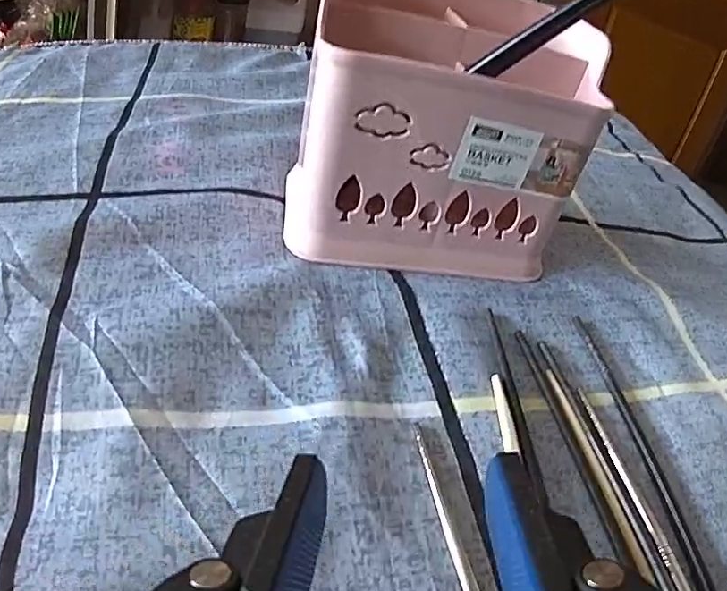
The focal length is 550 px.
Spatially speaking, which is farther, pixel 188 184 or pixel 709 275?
pixel 709 275

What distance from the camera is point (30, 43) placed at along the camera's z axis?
0.949 m

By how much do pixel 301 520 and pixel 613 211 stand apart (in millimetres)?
382

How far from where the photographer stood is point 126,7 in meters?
1.119

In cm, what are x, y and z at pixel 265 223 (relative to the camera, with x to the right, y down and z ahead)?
(-5.4, -4.0, 29.5)

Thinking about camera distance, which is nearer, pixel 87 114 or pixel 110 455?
pixel 110 455

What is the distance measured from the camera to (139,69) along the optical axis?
1.447 ft

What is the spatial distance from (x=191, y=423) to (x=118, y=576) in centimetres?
6.4

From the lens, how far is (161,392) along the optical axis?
0.196 metres

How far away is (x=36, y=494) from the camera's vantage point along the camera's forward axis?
6.01 inches

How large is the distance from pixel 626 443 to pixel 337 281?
6.12 inches

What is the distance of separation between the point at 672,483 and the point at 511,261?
0.482ft

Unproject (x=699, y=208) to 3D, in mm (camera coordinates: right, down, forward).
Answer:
(317, -87, 449)

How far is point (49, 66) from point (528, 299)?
46.1 centimetres

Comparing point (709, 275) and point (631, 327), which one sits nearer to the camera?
point (631, 327)

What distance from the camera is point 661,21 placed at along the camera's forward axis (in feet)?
4.325

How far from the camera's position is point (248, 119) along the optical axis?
382 millimetres

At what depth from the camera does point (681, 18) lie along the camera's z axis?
4.305 ft

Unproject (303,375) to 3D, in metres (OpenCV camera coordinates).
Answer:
(-0.024, 0.032, 0.218)

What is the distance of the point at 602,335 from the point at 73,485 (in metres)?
0.258

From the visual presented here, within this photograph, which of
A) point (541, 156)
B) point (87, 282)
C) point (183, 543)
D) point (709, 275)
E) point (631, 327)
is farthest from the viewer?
point (709, 275)

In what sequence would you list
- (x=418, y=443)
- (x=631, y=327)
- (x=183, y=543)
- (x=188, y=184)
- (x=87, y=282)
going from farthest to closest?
(x=188, y=184), (x=631, y=327), (x=87, y=282), (x=418, y=443), (x=183, y=543)

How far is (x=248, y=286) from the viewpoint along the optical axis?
0.246 meters
